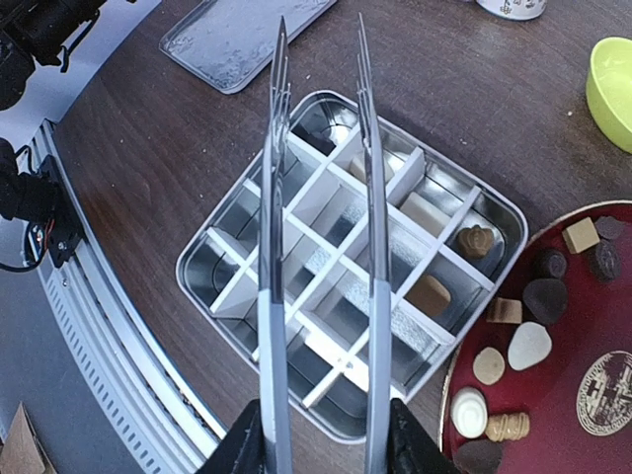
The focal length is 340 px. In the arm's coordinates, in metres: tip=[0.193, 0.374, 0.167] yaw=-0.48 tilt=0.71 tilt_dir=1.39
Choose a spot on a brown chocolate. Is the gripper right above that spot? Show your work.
Brown chocolate: at (545, 295)
Spot straight below the gripper: (326, 413)
Error right in the picture ≈ 0.125 m
Error up in the picture ≈ 0.036 m
Picture right, in the arm's axes = (cos(yaw), sin(yaw)) = (cos(-0.48), sin(-0.48)) = (0.887, -0.462)
Picture up, in the arm's axes = (-sin(yaw), cos(yaw)) = (0.462, 0.887)
Move = error right · picture right + error up · picture up = 0.125 · (0.887, -0.462) + 0.036 · (0.462, 0.887) = (0.128, -0.026) m
New position = tip + move = (0.193, 0.374) + (0.128, -0.026) = (0.321, 0.348) m
Distance to move = √(0.128² + (-0.026)²) = 0.131 m
Lined up (within 0.02 m)? 0.131 ≥ 0.02, so no
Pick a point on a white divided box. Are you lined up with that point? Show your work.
White divided box: at (326, 219)
Spot straight below the gripper: (326, 413)
Error right in the picture ≈ -0.035 m
Error up in the picture ≈ 0.108 m
Picture right, in the arm's axes = (cos(yaw), sin(yaw)) = (cos(-0.48), sin(-0.48)) = (0.887, -0.462)
Picture up, in the arm's axes = (-sin(yaw), cos(yaw)) = (0.462, 0.887)
Move = error right · picture right + error up · picture up = -0.035 · (0.887, -0.462) + 0.108 · (0.462, 0.887) = (0.019, 0.112) m
New position = tip + move = (0.193, 0.374) + (0.019, 0.112) = (0.212, 0.486) m
Distance to move = √(0.019² + 0.112²) = 0.114 m
Lined up (within 0.02 m)? 0.114 ≥ 0.02, so no
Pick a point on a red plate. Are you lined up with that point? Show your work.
Red plate: at (593, 330)
Spot straight below the gripper: (326, 413)
Error right in the picture ≈ 0.175 m
Error up in the picture ≈ 0.003 m
Picture right, in the arm's axes = (cos(yaw), sin(yaw)) = (cos(-0.48), sin(-0.48)) = (0.887, -0.462)
Picture up, in the arm's axes = (-sin(yaw), cos(yaw)) = (0.462, 0.887)
Move = error right · picture right + error up · picture up = 0.175 · (0.887, -0.462) + 0.003 · (0.462, 0.887) = (0.157, -0.078) m
New position = tip + move = (0.193, 0.374) + (0.157, -0.078) = (0.350, 0.296) m
Distance to move = √(0.157² + (-0.078)²) = 0.175 m
Lined up (within 0.02 m)? 0.175 ≥ 0.02, so no
